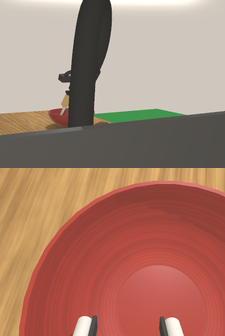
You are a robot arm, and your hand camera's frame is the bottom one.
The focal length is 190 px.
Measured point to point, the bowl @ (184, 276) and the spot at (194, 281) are 9 mm apart.
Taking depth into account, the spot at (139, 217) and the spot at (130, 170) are 74 mm apart.
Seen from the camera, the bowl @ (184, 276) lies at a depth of 164 mm.
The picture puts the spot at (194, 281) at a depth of 162 mm.
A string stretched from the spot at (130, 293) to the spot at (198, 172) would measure 150 mm.
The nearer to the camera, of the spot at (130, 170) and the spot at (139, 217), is the spot at (139, 217).
